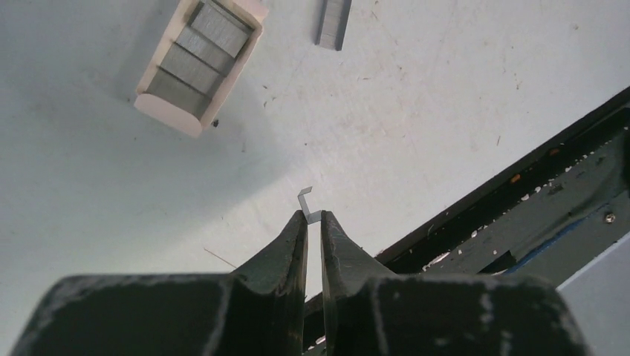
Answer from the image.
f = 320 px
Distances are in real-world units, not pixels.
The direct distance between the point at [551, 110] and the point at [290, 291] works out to 10.3 inches.
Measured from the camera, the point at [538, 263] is 11.1 inches away.
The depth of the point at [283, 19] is 6.1 inches.
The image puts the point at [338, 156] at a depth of 7.4 inches.
